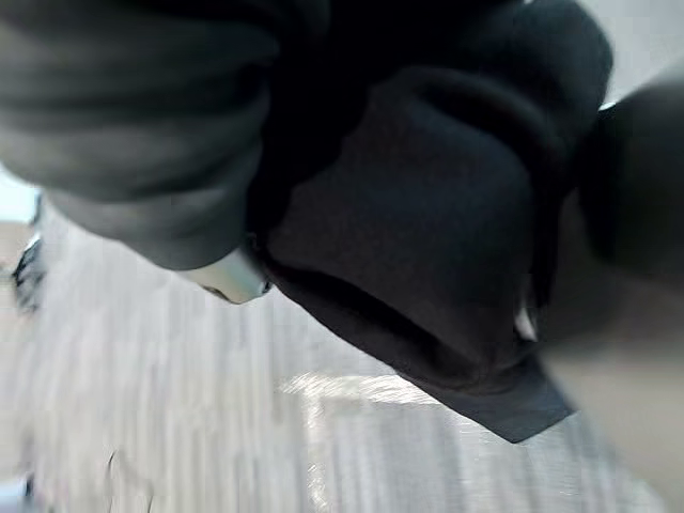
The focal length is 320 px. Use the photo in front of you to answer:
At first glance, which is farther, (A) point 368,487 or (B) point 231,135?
(A) point 368,487

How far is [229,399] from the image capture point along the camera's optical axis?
2.928 feet

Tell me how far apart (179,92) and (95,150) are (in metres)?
0.02

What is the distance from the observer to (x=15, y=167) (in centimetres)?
7.0

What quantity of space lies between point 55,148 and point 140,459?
1312 mm

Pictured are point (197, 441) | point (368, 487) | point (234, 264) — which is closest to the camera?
point (234, 264)

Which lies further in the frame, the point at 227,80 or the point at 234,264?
the point at 234,264

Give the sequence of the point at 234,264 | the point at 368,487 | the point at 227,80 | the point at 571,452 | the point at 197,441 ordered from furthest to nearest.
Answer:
the point at 197,441 → the point at 368,487 → the point at 571,452 → the point at 234,264 → the point at 227,80

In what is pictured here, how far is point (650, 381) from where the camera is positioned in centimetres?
11.7

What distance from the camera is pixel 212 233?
3.41 inches

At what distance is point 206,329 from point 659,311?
1.00 metres

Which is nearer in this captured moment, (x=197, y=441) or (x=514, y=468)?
(x=514, y=468)

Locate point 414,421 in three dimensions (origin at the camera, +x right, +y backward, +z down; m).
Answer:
(0.155, -0.622, 0.294)

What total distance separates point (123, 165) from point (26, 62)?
21 mm

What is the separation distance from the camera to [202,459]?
3.019 feet

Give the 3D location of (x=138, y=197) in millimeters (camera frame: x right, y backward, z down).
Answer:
(-45, -74, -17)

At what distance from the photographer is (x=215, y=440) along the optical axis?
0.90 m

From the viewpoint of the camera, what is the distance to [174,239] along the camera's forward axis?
8.6 cm

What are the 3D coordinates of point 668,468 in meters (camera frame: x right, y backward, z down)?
(0.127, -0.118, 0.076)

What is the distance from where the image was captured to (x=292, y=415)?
2.572 feet

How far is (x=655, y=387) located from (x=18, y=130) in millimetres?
199

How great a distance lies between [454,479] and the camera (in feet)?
1.87
